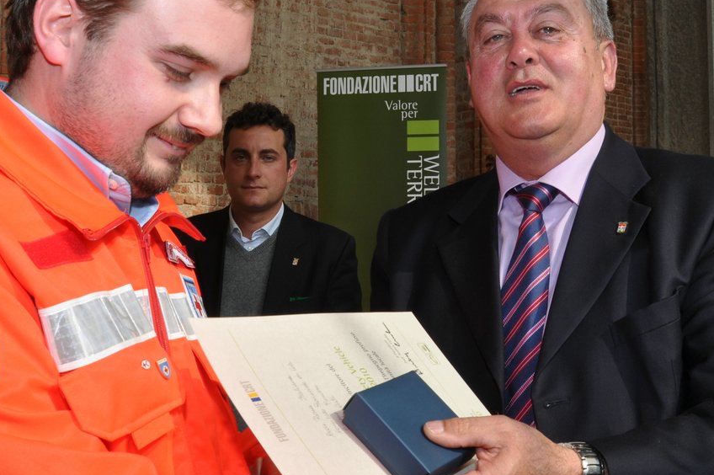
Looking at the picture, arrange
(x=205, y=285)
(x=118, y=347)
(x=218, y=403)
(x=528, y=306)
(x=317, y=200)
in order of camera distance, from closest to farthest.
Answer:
1. (x=118, y=347)
2. (x=218, y=403)
3. (x=528, y=306)
4. (x=205, y=285)
5. (x=317, y=200)

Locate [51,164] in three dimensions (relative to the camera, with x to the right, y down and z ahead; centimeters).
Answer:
(-45, -11, 135)

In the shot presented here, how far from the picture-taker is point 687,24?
549 centimetres

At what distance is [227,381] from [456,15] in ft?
26.3

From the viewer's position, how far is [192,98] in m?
1.43

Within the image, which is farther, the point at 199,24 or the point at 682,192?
the point at 682,192

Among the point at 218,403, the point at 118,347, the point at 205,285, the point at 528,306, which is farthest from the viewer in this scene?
the point at 205,285

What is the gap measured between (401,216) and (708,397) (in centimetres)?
85

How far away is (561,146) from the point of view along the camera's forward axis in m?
1.99

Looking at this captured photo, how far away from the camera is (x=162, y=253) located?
1.65 m

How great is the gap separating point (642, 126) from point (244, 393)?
11043 mm

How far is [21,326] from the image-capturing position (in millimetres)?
1194

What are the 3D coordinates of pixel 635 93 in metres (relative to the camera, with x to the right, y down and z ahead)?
(3.64, -1.89, 11.43)

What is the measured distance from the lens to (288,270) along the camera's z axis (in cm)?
506

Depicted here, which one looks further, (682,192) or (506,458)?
(682,192)

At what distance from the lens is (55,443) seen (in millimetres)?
1124

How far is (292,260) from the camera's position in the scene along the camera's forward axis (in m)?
5.08

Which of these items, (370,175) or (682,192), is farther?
(370,175)

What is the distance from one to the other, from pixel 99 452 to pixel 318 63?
24.4 ft

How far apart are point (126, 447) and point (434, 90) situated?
18.7ft

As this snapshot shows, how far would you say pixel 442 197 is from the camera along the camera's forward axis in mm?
2220

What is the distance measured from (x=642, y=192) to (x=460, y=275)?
1.43ft

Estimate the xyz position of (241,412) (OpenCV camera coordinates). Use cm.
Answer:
(-15, 23, 120)
